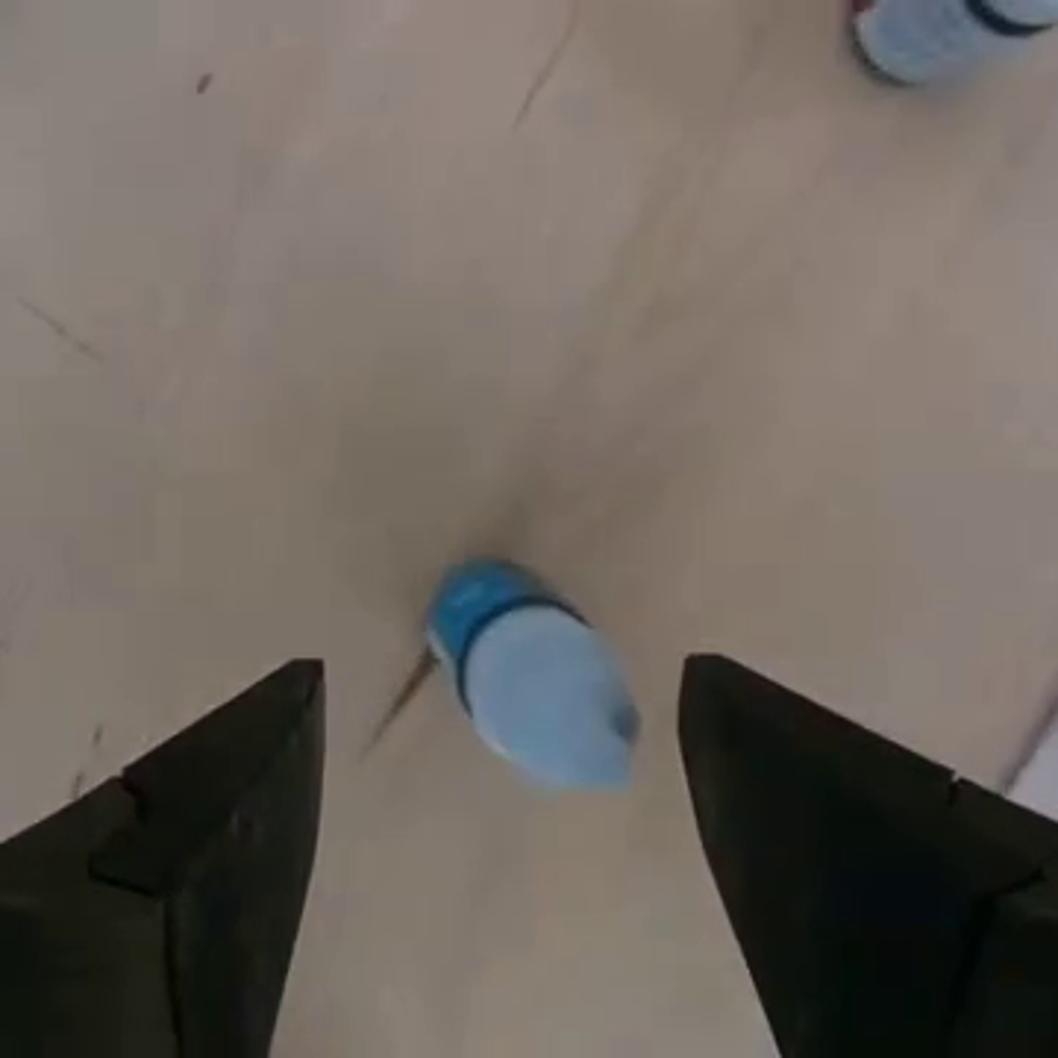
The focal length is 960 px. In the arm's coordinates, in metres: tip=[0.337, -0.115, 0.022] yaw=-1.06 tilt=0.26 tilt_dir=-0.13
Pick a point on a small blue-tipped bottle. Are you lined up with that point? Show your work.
Small blue-tipped bottle: at (530, 665)
Going straight down, the gripper lands at: (513, 705)
Offset right in the image ≈ 0.001 m
Offset up in the image ≈ 0.005 m
Image right, in the arm's axes = (cos(yaw), sin(yaw)) = (cos(-1.06), sin(-1.06)) = (0.489, -0.872)
Image up, in the arm's axes = (-sin(yaw), cos(yaw)) = (0.872, 0.489)
Move = offset right × image right + offset up × image up = 0.001 × (0.489, -0.872) + 0.005 × (0.872, 0.489) = (0.005, 0.002) m
New position = tip + move = (0.337, -0.115) + (0.005, 0.002) = (0.342, -0.113) m
Length of the move = √(0.005² + 0.002²) = 0.005 m
Lined up (within 0.02 m)? 0.005 < 0.02, so yes
